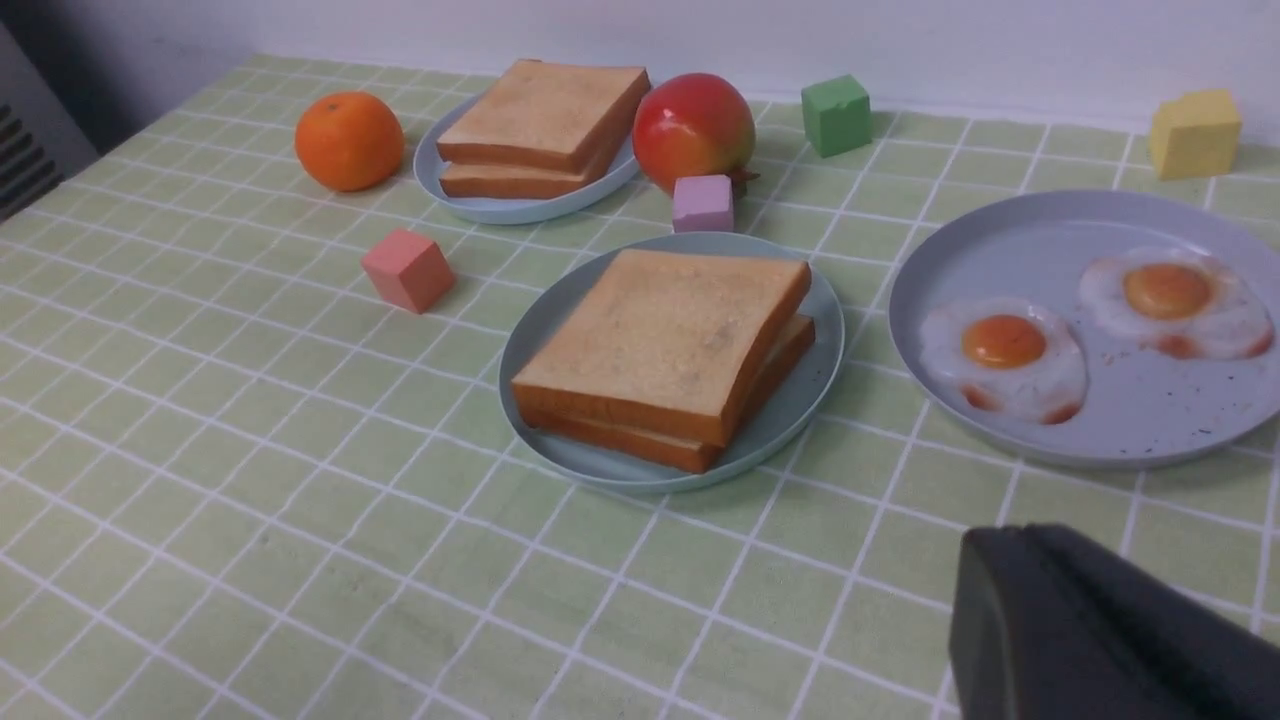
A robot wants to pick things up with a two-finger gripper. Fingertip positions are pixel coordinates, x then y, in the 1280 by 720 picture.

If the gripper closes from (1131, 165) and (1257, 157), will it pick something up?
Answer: Yes

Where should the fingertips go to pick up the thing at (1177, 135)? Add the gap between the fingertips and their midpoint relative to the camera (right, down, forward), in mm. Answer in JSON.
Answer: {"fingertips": [[1132, 153], [1245, 145]], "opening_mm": 59, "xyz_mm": [303, -130, 522]}

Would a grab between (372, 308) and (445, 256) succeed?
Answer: Yes

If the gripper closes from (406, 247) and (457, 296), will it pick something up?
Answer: Yes

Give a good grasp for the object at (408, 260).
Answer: [[368, 317], [454, 250]]

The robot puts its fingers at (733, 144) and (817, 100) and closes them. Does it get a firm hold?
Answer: No

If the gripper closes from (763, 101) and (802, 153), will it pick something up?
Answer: No

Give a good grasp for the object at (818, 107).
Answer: [[794, 140], [878, 115]]

